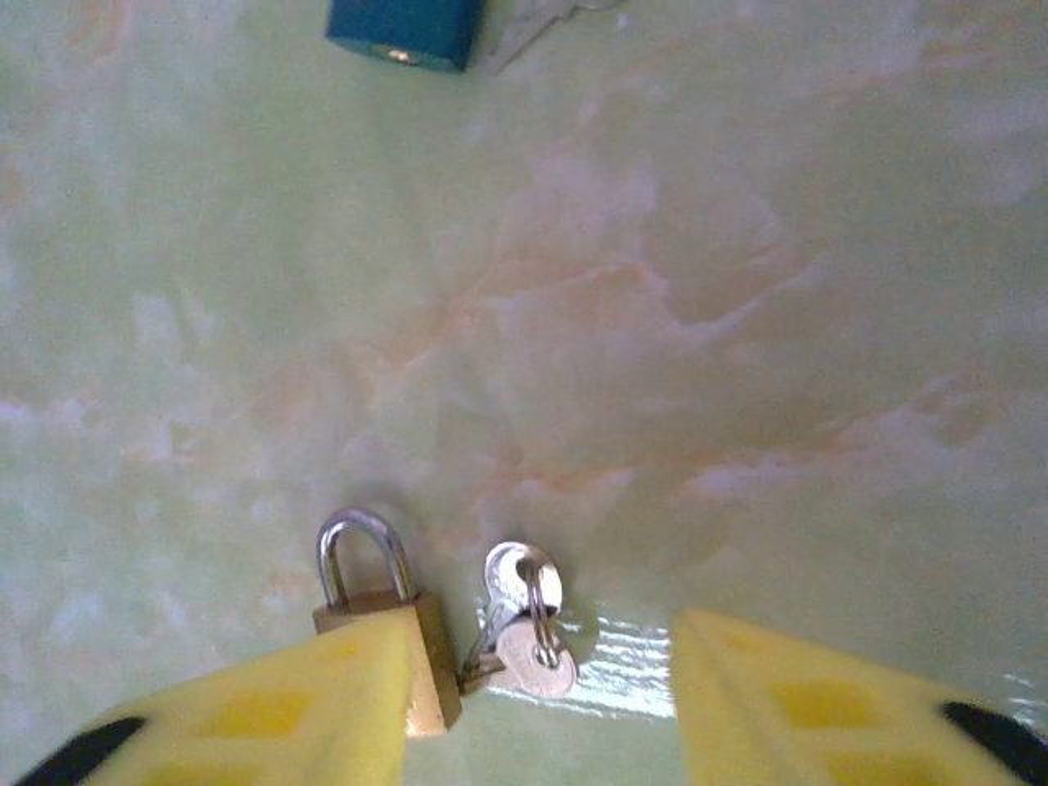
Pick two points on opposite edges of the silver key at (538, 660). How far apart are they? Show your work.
Physical span ≈ 1.5 cm
Endpoints: (496, 650), (576, 670)
Span in the image = √((576 - 496)² + (670 - 650)²) = 82 px
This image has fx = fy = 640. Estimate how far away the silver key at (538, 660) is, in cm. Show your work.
Depth = focal length · physical span / span in the image = 640 · 1.5 / 82 = 11.7 cm
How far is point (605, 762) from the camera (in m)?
0.113
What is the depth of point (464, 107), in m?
0.107
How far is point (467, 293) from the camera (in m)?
0.111
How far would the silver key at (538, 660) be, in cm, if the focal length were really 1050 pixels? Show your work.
Depth = focal length · physical span / span in the image = 1050 · 1.5 / 82 = 19.2 cm
